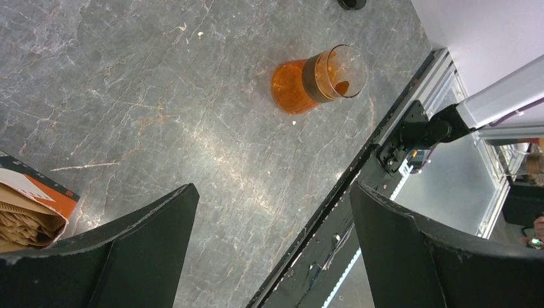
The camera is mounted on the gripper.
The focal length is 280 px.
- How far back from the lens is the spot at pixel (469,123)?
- 49.9 cm
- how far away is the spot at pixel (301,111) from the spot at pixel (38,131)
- 34.8 cm
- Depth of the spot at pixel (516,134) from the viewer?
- 79.3 cm
